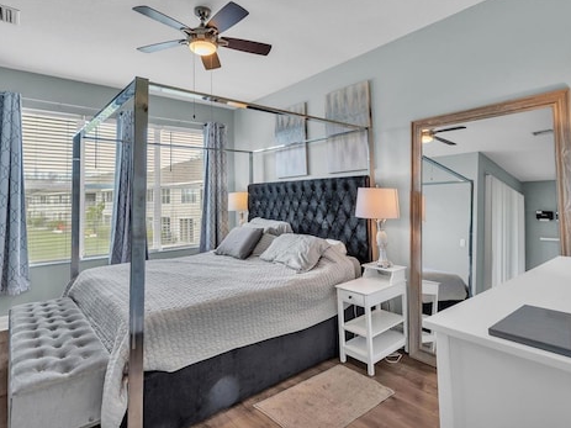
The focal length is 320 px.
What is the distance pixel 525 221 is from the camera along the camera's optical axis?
83.1 inches

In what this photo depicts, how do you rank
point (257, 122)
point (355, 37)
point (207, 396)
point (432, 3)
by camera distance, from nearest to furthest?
point (207, 396), point (432, 3), point (355, 37), point (257, 122)

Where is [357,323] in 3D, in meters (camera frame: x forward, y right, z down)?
(2.63, 0.59, 0.90)

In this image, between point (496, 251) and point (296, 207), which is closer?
point (496, 251)

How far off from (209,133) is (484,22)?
11.2ft

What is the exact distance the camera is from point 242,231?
141 inches

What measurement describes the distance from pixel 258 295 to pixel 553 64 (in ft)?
7.98

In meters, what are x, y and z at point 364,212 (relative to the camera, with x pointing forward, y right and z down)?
(2.71, 0.66, -0.01)

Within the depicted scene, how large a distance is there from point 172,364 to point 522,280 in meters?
1.77

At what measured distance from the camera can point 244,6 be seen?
2.40 m

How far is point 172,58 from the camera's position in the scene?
325 cm

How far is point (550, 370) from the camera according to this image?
769 millimetres

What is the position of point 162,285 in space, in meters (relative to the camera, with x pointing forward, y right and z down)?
(2.34, -0.89, 0.52)

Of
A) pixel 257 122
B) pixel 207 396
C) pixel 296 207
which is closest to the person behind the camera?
pixel 207 396

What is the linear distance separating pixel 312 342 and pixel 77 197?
2632 millimetres

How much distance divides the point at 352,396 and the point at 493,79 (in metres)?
2.43

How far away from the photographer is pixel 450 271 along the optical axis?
2520 millimetres

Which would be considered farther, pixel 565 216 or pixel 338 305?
pixel 338 305

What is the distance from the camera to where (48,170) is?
3.68 m

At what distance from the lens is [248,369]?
214cm

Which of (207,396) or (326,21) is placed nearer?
(207,396)

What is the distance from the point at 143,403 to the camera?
1.70m

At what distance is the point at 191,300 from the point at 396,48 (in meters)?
2.72
